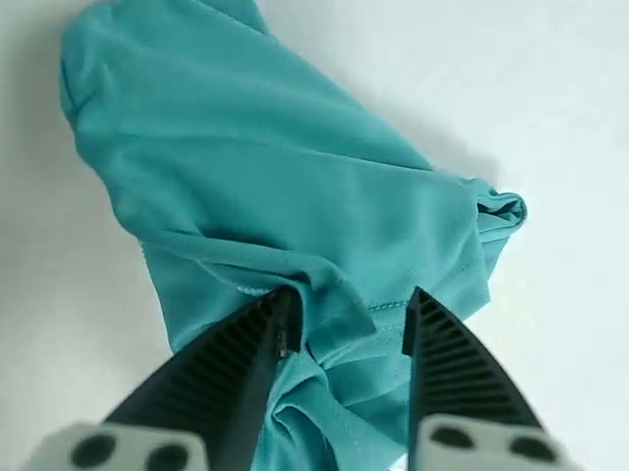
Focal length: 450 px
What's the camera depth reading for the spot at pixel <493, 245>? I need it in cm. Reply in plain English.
I'd say 20.8 cm.

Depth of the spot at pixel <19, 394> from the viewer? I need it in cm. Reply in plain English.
20.1 cm, roughly.

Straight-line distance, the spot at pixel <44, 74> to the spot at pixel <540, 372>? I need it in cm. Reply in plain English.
It's about 26.4 cm.

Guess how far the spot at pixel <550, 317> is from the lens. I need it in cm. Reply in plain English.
Roughly 22.8 cm from the viewpoint.

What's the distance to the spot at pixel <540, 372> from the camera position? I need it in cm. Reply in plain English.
Close to 23.3 cm.

